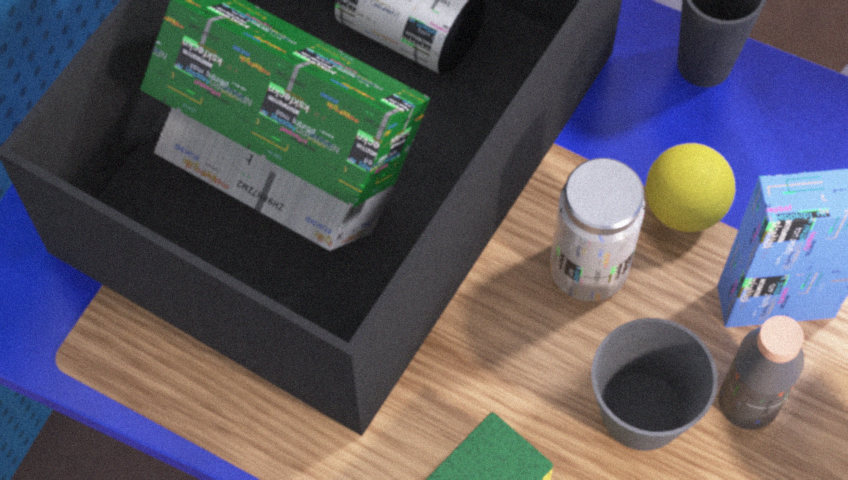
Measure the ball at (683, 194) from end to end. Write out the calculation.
Actual span: about 6.8 cm
Opposite edges: (659, 219), (721, 157)
Span in pixels = sqrt((721 - 659)^2 + (219 - 157)^2) = 88 px
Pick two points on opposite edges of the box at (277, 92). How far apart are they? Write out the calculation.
Actual span: about 20.3 cm
Opposite edges: (160, 30), (404, 159)
Span in pixels = sqrt((404 - 160)^2 + (159 - 30)^2) = 276 px
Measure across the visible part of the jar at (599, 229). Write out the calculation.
Actual span: about 6.1 cm
Opposite edges: (556, 219), (636, 239)
Span in pixels = sqrt((636 - 556)^2 + (239 - 219)^2) = 82 px
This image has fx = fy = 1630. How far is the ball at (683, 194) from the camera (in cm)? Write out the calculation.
Depth = focal length * actual span / span in pixels = 1630 * 6.8 / 88 = 126.0 cm
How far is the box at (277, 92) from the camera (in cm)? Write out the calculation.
Depth = focal length * actual span / span in pixels = 1630 * 20.3 / 276 = 119.9 cm
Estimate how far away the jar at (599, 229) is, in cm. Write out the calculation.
Depth = focal length * actual span / span in pixels = 1630 * 6.1 / 82 = 121.3 cm
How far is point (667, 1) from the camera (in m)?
1.848
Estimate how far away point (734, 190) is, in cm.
128.8
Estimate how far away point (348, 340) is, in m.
1.280
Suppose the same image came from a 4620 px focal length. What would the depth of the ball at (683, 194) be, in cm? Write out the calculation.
Depth = focal length * actual span / span in pixels = 4620 * 6.8 / 88 = 357.0 cm
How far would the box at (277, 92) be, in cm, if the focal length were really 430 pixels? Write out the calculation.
Depth = focal length * actual span / span in pixels = 430 * 20.3 / 276 = 31.6 cm
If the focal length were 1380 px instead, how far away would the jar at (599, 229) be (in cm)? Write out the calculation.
Depth = focal length * actual span / span in pixels = 1380 * 6.1 / 82 = 102.7 cm
